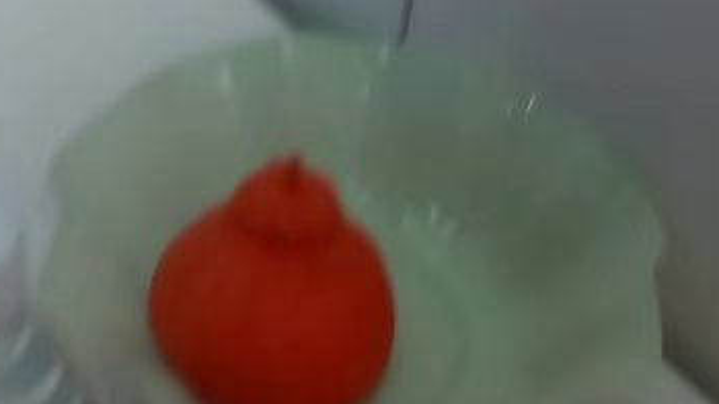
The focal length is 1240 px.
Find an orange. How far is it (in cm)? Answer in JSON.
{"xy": [272, 294], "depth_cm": 40.3}
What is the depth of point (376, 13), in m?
0.589
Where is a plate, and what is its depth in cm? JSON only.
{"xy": [572, 226], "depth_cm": 47.8}
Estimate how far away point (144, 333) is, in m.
0.432
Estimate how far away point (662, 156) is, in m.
0.477
